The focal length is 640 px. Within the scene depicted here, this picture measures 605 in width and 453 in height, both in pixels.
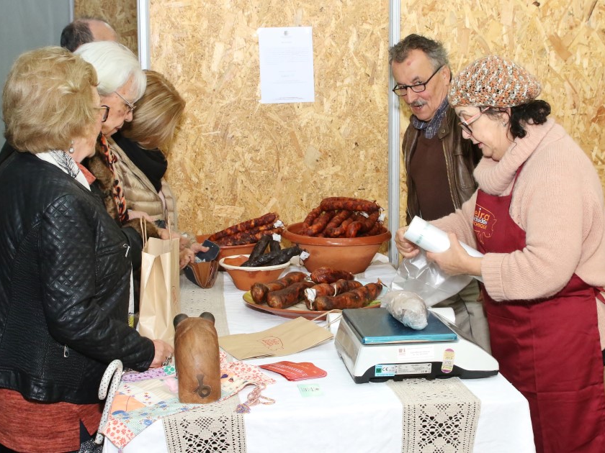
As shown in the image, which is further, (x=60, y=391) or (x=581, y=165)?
(x=581, y=165)

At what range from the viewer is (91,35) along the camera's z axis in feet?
11.7

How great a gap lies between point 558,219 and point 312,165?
2182mm

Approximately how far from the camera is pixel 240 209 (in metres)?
4.15

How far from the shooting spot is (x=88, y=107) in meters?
1.98

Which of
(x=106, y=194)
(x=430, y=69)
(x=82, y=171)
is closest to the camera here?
(x=82, y=171)

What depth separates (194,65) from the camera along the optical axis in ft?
13.1

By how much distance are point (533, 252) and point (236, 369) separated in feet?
3.54

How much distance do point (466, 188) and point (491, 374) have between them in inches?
66.8

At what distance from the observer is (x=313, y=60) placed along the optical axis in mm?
4051

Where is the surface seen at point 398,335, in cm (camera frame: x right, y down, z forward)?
(29, 33, 193)

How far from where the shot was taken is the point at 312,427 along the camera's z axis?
5.86ft

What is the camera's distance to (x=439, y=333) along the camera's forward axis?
6.33 ft

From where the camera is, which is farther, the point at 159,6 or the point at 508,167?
the point at 159,6

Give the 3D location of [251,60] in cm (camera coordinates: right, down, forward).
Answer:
(-32, -105, 402)

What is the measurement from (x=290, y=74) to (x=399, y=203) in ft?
3.61

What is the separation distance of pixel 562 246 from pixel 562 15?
2.47 m

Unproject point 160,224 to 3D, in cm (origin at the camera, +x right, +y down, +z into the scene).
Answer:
(-73, -1, 329)

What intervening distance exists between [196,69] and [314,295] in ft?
6.59

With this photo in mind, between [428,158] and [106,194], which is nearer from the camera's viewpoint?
[106,194]

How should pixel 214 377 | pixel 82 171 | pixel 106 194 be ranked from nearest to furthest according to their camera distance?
pixel 214 377 < pixel 82 171 < pixel 106 194

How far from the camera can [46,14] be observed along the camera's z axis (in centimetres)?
667

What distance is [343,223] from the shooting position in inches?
131
